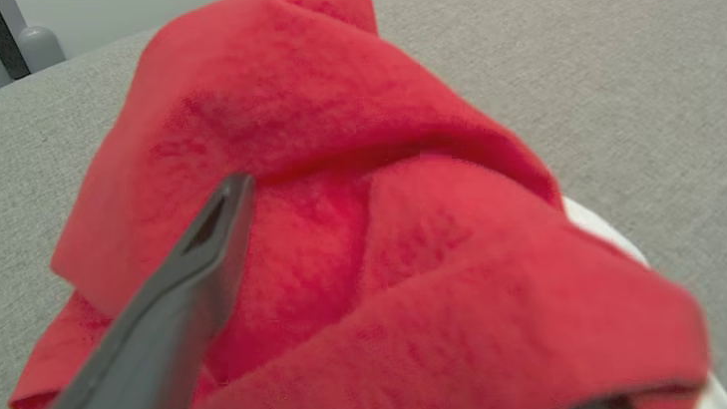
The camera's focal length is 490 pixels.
Question: From where this photo was taken, how far away is pixel (685, 202)? In centimeters, please. Just the number.
Answer: 21.1

Question: From pixel (685, 202), how far is pixel (243, 138)? In centimeters, please. Just the number.
Answer: 19.9

Question: What's the range from the camera to pixel (554, 93)? In centimeters, please. Just the number.
Answer: 25.5

Question: i need the depth for pixel (49, 338)
In centimeters, please. Just the number.
Answer: 14.4

Question: Tell me how far into the scene pixel (389, 203) sits, measured from the camera. In centimeters, please. Just the number.
Answer: 9.3

Question: distance from camera to pixel (142, 192)? In centimeters, please. Just the number.
Answer: 10.0

Question: Tell me whether pixel (681, 169) is closer to the camera than pixel (243, 138).
Answer: no

